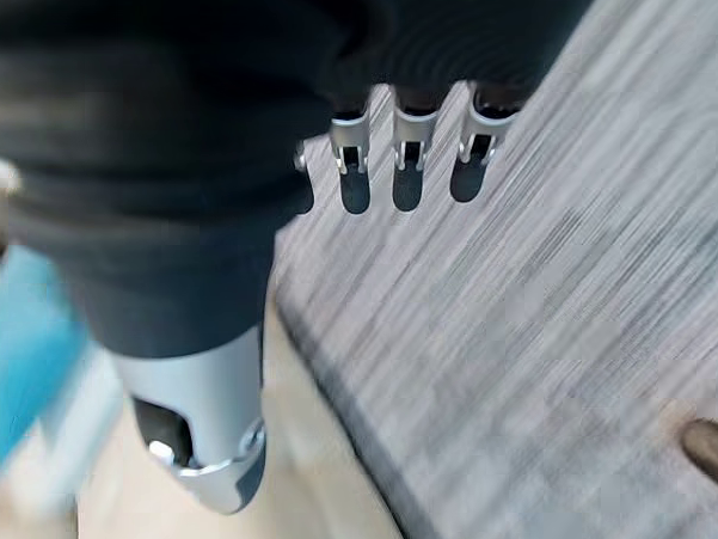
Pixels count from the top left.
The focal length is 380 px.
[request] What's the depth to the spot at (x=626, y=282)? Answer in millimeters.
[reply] It's about 599 mm away.
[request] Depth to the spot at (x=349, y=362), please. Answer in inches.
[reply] Roughly 34.5 in from the viewpoint.
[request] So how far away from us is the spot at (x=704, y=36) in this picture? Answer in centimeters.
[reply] The depth is 64.1 cm.
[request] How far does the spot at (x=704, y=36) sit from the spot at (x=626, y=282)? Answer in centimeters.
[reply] My estimate is 42.7 cm.
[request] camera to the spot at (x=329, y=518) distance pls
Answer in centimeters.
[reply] Around 58.7 cm.
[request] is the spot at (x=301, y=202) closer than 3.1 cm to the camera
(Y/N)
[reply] N
